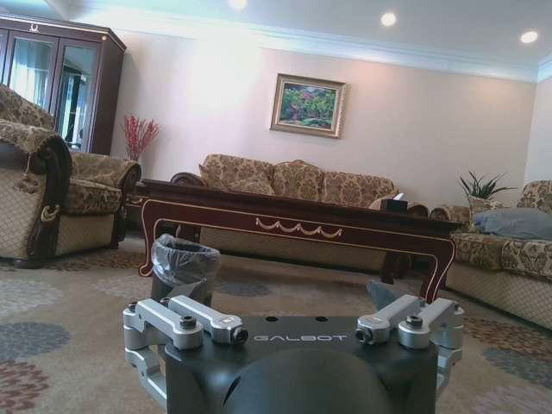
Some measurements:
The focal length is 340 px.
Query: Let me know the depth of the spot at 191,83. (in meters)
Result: about 3.87 m
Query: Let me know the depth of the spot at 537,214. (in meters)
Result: about 2.23 m
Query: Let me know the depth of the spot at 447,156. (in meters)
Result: about 3.86 m
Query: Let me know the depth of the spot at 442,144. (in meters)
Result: about 3.86 m
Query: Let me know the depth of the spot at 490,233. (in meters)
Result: about 2.21 m
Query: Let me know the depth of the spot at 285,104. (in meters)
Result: about 3.86 m
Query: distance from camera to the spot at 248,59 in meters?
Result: about 3.87 m
